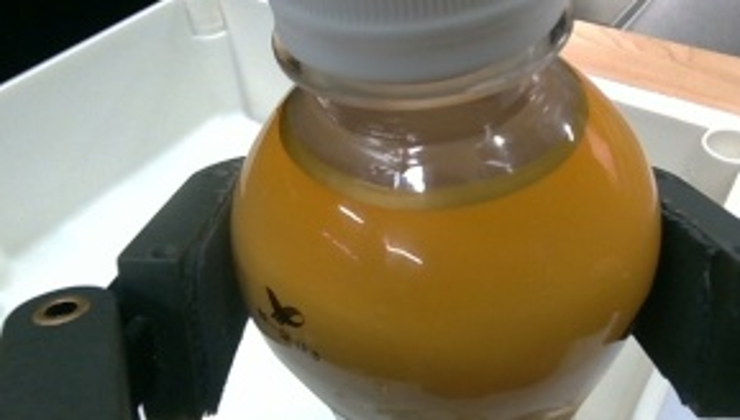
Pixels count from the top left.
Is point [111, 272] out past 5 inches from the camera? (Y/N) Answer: Y
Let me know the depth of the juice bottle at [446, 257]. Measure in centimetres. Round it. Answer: 6 centimetres
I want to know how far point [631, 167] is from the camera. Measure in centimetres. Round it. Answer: 8 centimetres
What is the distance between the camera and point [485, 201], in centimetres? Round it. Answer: 7 centimetres
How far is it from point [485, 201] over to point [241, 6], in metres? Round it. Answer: 0.28 metres
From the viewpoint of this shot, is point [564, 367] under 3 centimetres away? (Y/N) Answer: N
